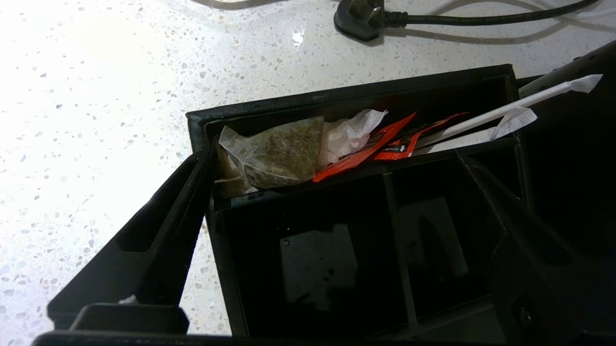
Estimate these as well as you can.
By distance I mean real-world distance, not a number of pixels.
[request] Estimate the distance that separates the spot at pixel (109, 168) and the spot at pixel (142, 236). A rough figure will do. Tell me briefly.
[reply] Looks like 0.15 m.
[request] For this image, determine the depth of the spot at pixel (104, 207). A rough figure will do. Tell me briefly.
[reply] Looks like 0.20 m.
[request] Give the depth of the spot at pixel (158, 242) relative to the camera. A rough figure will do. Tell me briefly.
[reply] The spot at pixel (158, 242) sits about 0.08 m away.
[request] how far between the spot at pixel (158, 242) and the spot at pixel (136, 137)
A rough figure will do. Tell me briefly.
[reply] 0.16 m or so.
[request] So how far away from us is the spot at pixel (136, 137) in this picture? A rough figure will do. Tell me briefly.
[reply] Roughly 0.21 m.
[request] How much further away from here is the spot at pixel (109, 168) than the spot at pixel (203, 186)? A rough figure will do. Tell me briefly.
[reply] Roughly 0.10 m.
